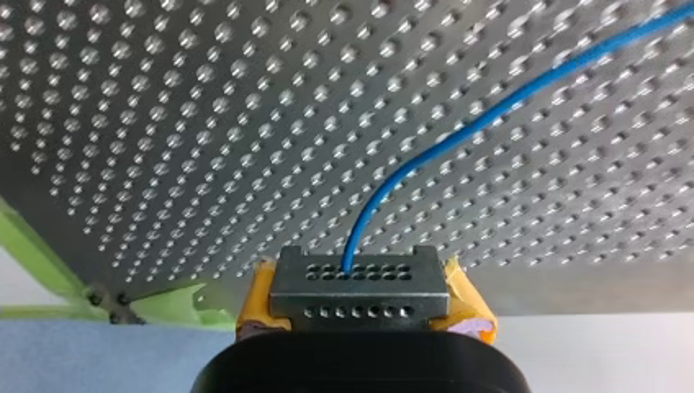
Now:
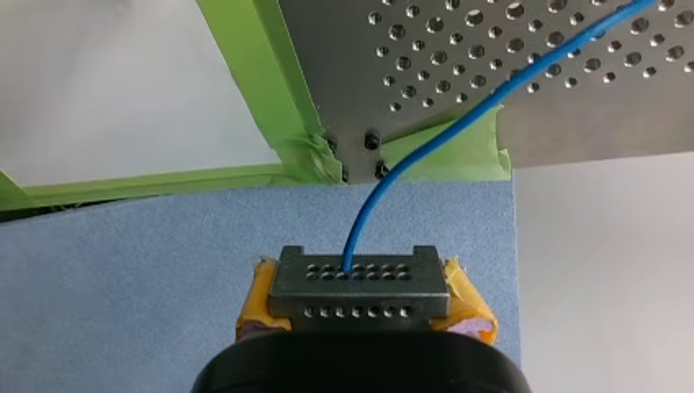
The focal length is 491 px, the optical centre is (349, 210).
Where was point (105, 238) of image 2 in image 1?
out of view
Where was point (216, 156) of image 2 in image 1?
[20, 298]
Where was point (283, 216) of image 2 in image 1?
[90, 341]
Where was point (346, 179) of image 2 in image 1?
[115, 322]
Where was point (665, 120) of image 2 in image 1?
hidden
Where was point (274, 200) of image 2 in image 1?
[80, 328]
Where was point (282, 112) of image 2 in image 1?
[52, 276]
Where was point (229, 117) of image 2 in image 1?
[18, 275]
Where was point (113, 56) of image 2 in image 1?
out of view
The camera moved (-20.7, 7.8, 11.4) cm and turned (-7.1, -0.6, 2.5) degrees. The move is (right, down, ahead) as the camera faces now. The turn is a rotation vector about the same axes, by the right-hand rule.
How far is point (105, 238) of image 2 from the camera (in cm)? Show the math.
Match in image 1: out of view, so can't triangulate
Depth ≈ 44.5 cm
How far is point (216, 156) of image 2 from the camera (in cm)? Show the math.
Match in image 1: (20, 298)
Lens distortion: small
Without the rotation = (20, 298) rotated by (7.1, 0.6, -2.5) degrees = (35, 250)
Shift in x = 35 - 216 = -181 px
Pixels from centre = 35 - 349 = -314 px
Depth = (focal length * move right - pixels from centre * move ahead) / shift = (491 * (-20.7) - (-314) * 11.4) / (-181) = (-10163.7 - (-3579.6)) / (-181) = -6584.1 / (-181) = 36.4 cm
